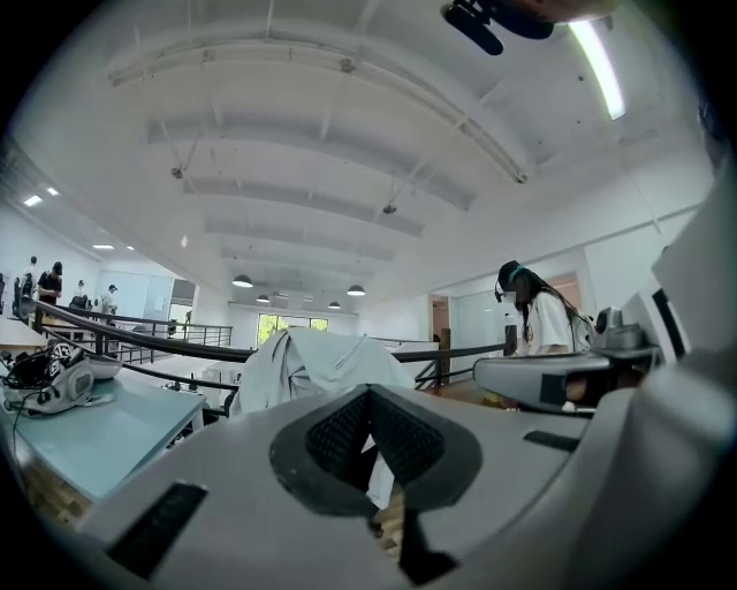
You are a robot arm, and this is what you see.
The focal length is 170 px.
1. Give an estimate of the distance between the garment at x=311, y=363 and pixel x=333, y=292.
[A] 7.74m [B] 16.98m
[A] 7.74m
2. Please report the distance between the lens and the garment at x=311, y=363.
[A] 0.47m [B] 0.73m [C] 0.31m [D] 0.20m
[C] 0.31m
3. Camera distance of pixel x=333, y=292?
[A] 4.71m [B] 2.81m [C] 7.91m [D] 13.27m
[C] 7.91m
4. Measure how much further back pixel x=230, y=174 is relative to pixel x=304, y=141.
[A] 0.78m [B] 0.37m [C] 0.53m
[C] 0.53m
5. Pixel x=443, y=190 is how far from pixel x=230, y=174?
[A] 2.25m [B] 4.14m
[B] 4.14m
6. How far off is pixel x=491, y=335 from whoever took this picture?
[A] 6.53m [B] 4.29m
[B] 4.29m
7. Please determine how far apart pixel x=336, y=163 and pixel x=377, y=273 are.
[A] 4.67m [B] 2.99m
[A] 4.67m
